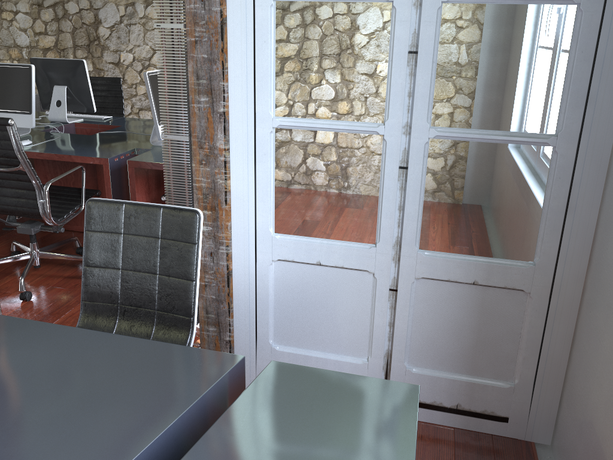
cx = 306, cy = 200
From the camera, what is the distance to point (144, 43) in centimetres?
508

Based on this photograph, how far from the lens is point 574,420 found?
70.3 inches

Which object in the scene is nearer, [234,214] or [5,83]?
[234,214]

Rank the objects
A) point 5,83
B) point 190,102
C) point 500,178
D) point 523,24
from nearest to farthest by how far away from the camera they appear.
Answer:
point 523,24 → point 500,178 → point 190,102 → point 5,83

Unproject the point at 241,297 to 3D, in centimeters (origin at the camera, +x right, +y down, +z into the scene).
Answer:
(-26, 39, 216)

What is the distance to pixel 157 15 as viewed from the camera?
497 centimetres

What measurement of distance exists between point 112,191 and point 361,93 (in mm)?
1949

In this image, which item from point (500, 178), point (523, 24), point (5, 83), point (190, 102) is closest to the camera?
point (523, 24)

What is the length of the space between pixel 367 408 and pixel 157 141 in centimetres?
271

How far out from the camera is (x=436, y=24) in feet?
5.51

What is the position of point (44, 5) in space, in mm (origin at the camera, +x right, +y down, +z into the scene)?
(-2568, -1914, 5197)

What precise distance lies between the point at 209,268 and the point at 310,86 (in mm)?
840

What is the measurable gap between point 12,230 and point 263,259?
2.75 meters

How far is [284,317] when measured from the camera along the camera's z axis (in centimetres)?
215

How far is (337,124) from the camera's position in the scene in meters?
1.85

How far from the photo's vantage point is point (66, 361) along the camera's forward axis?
1.37 metres

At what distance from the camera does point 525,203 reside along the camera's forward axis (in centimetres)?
179

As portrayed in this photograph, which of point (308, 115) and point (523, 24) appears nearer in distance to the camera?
point (523, 24)

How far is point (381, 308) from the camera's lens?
2017 mm

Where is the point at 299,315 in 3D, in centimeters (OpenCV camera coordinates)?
(-3, 46, 213)

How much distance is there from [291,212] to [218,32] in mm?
696

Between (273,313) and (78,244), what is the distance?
194 centimetres
